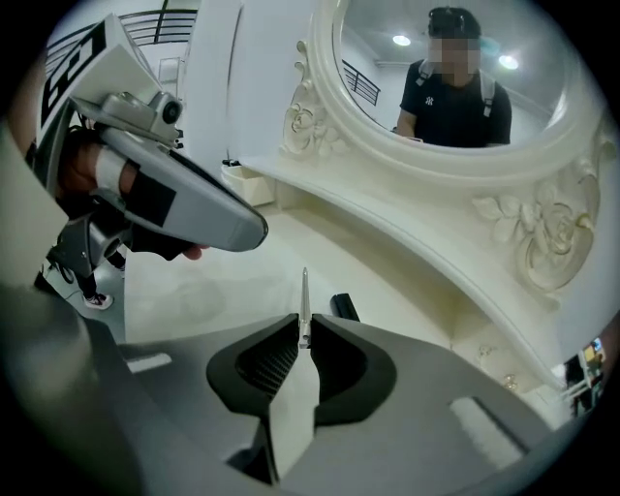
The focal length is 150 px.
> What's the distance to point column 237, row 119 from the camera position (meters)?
0.594
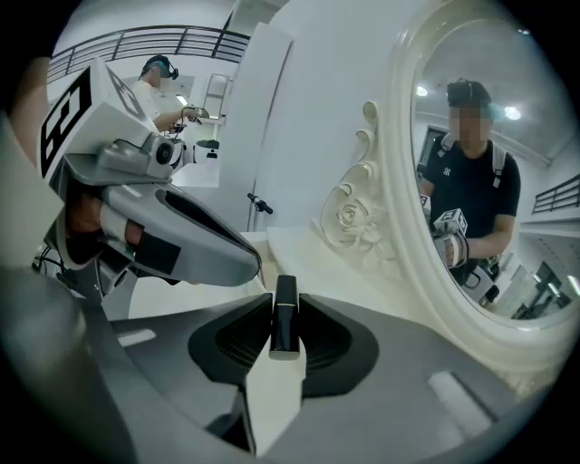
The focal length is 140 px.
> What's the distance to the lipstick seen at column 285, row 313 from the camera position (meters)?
0.096
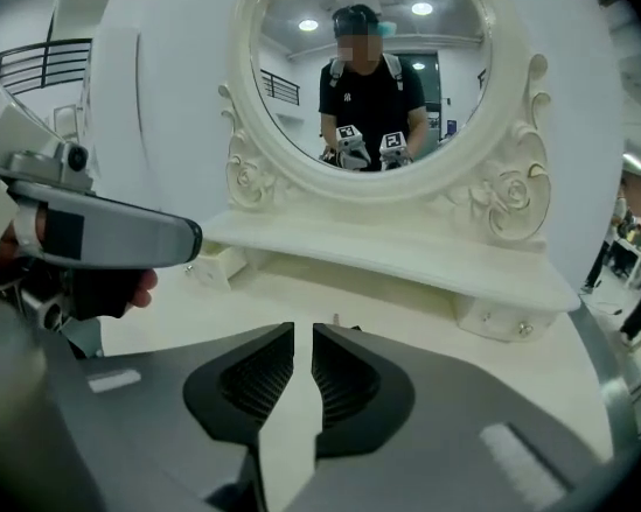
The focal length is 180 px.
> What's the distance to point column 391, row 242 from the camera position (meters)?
0.273
